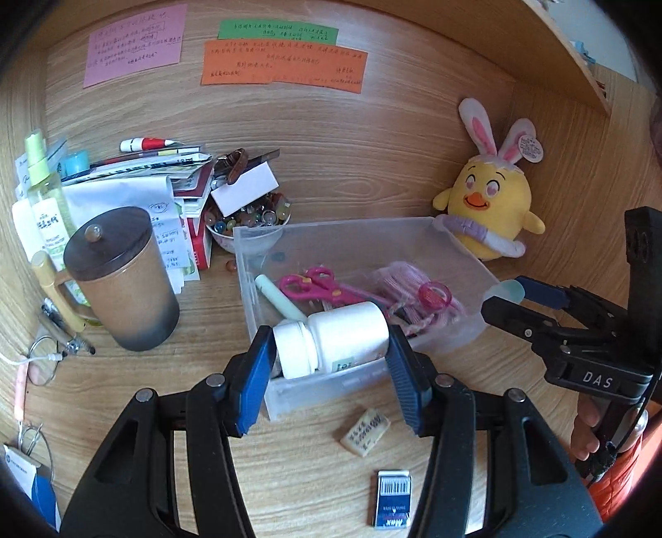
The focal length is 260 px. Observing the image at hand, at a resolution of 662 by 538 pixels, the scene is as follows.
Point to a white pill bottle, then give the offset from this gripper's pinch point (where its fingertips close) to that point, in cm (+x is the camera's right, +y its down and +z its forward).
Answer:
[335, 337], offset (0.2, -0.5, -2.7)

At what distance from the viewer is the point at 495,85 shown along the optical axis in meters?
0.303

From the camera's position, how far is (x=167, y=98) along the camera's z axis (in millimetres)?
214

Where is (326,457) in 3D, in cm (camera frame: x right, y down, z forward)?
(-0.3, 15.0, 16.0)

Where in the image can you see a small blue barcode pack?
(393,502)

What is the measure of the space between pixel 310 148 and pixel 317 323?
0.962ft

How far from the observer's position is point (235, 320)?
248 mm

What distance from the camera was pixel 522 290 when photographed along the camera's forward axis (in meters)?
0.171

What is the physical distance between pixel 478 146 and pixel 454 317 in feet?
1.080

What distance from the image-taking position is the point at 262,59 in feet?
0.736

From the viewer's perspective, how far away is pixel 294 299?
0.259 meters

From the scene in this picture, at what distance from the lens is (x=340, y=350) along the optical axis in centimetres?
10.2

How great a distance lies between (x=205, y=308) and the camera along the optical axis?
0.251 m

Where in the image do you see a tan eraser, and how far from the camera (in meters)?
[366, 431], 0.172 meters

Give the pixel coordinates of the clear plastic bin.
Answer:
(331,389)

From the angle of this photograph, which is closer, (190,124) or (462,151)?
(190,124)

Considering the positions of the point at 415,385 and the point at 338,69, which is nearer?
the point at 415,385

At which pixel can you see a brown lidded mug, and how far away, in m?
[120,282], 0.141 m

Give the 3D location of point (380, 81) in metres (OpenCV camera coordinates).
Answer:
(0.071, -0.262, 0.283)

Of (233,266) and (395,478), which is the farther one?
(233,266)

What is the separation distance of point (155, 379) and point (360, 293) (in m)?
0.233

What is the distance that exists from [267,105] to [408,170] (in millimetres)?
253
